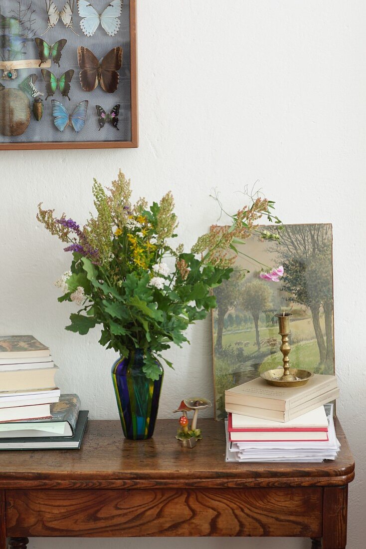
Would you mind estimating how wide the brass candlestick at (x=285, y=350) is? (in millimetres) It measures about 101 millimetres.
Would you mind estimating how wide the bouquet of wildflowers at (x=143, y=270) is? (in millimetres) It measures about 431 millimetres.
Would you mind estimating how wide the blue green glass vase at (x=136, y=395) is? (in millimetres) It measures about 86 millimetres.
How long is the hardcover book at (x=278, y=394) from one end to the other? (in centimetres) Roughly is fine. Estimated 22 centimetres.
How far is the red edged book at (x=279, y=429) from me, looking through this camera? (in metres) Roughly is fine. Its depth is about 1.58 metres.
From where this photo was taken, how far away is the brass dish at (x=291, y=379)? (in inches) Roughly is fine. It's about 68 inches away.
